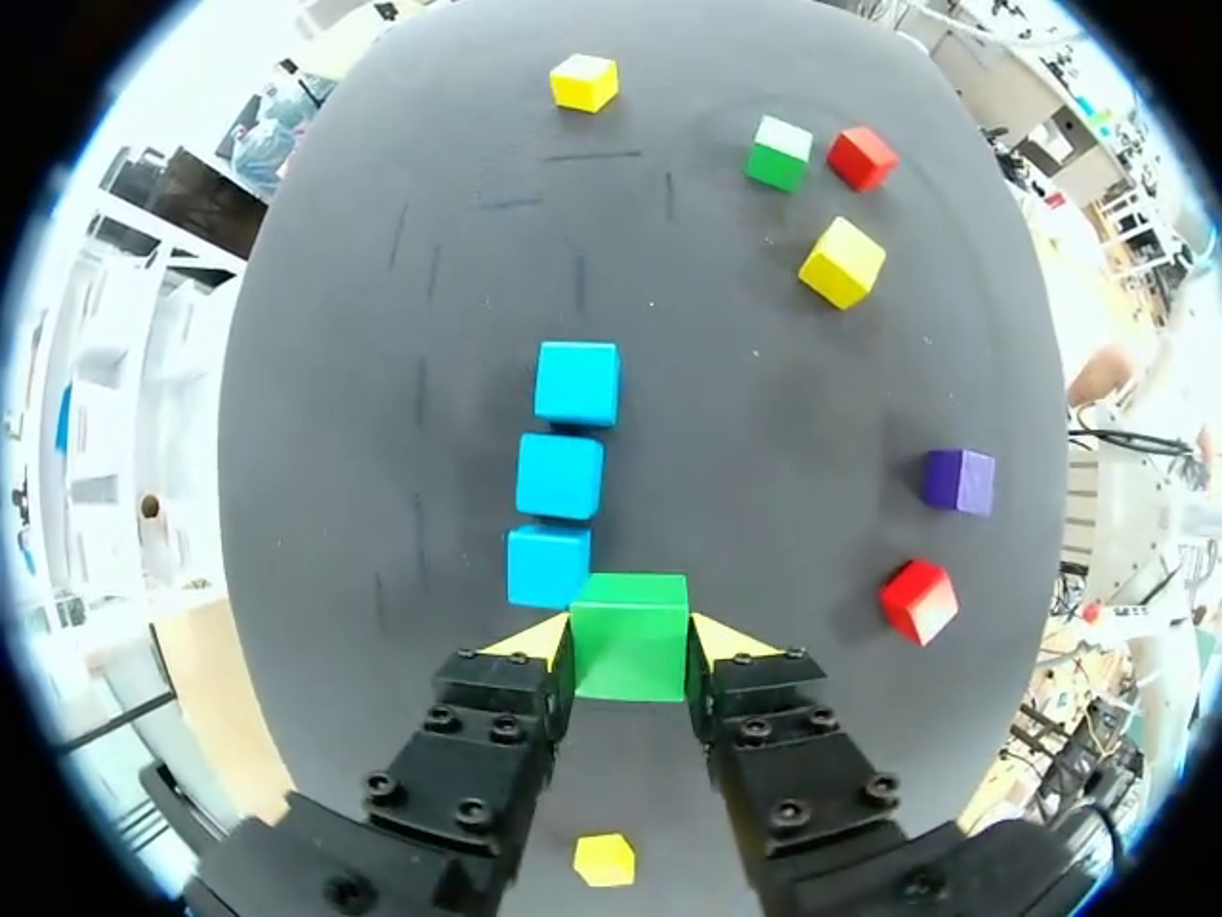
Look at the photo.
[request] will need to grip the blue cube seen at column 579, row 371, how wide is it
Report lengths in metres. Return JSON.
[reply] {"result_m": 0.032}
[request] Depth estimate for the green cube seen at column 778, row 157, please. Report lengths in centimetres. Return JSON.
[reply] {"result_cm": 15.5}
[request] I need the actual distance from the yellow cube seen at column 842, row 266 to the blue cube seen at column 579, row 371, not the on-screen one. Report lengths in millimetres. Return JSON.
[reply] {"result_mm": 131}
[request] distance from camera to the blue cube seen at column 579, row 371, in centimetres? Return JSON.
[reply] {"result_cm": 15.3}
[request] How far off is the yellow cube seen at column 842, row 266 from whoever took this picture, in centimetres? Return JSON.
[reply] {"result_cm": 15.0}
